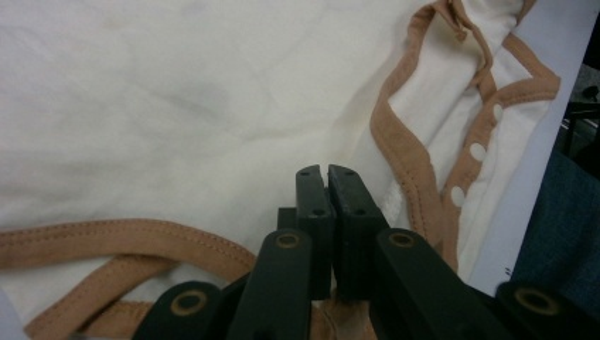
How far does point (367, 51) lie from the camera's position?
0.16 m

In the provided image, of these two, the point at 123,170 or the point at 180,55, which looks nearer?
the point at 123,170

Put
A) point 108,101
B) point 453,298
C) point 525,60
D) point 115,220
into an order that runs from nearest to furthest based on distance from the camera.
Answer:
point 453,298, point 115,220, point 108,101, point 525,60

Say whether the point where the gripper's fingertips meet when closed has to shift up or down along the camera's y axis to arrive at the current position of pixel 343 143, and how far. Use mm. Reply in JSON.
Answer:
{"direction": "up", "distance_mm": 20}

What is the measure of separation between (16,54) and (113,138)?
5.6 centimetres

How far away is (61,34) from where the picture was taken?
0.13 metres

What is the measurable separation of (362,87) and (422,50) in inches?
1.50

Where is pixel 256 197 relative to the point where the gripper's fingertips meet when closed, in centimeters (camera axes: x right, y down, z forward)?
(-2.7, 0.4, 1.1)

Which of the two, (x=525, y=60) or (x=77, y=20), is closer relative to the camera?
(x=77, y=20)

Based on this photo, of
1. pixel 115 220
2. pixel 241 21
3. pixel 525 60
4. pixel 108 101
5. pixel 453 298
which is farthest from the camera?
pixel 525 60

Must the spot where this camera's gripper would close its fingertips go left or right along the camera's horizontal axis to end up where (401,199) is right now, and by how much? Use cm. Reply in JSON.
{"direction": "right", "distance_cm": 2.5}

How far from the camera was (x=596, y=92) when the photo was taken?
130.3cm

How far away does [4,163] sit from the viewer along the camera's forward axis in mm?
112

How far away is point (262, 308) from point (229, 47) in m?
0.13

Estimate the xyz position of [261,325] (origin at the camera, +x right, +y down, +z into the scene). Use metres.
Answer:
(-0.006, 0.024, 0.048)

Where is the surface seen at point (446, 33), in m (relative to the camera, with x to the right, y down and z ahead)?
(0.079, -0.074, 0.164)

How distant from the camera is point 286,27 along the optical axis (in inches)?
6.24

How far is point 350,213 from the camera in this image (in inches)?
3.02

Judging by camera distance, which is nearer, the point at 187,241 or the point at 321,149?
the point at 187,241

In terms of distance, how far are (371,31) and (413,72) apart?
0.118 ft

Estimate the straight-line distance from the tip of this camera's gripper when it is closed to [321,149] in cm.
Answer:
2.9

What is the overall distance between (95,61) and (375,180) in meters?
0.13

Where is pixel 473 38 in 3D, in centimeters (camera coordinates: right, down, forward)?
(9.3, -7.0, 16.3)

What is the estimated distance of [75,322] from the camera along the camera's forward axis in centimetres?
9.4

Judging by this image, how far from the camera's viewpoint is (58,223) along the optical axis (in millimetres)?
107

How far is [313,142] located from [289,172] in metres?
0.02

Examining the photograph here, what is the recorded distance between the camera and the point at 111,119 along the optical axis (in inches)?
4.93
